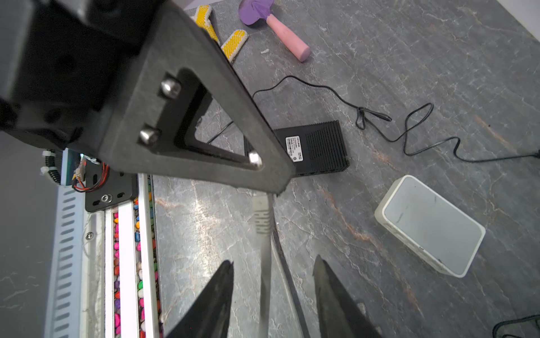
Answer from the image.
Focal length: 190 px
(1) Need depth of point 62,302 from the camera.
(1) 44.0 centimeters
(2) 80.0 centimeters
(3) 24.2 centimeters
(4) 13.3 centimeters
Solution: (3) 24.2 centimeters
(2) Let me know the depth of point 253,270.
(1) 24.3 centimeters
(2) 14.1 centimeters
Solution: (1) 24.3 centimeters
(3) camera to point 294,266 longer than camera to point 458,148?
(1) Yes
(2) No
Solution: (2) No
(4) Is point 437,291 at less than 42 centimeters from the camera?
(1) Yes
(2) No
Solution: (1) Yes
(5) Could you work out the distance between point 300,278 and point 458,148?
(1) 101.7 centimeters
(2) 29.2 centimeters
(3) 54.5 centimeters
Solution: (2) 29.2 centimeters
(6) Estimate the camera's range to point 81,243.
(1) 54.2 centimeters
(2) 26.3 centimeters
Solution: (2) 26.3 centimeters
